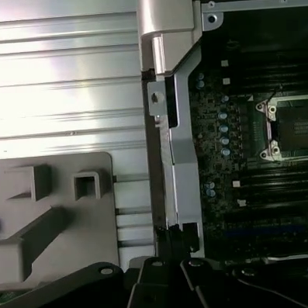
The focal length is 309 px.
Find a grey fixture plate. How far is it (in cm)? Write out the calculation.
Position in the image: (88, 231)
Endpoints: (13, 159), (22, 289)
Size in the image = √((22 − 13)² + (289 − 159)²) = 130 px
Physical size ≈ 15.5 cm
Distance from the camera = focal length × physical size ÷ size in the image = 309 × 15.5 ÷ 130 = 36.8 cm
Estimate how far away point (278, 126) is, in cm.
35.2
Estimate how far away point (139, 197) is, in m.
0.371
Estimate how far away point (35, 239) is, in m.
0.270
